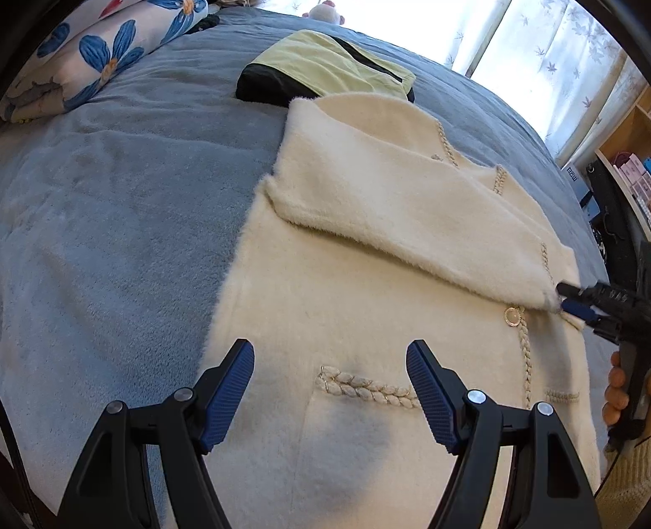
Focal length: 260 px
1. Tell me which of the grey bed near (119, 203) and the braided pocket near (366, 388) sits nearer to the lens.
the braided pocket
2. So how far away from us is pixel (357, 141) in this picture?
0.265 m
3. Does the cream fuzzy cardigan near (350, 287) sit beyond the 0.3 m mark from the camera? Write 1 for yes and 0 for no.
0
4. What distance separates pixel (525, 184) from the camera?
0.451 m
